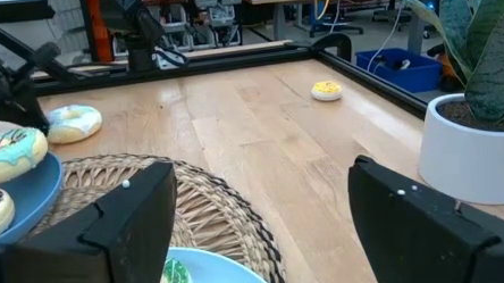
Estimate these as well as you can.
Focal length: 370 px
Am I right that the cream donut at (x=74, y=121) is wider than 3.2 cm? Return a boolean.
True
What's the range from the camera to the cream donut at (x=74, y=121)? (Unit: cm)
Roughly 51.8 cm
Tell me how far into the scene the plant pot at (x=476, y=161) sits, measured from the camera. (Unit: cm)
Roughly 32.8 cm
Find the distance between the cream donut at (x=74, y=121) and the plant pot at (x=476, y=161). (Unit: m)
Roughly 0.481 m
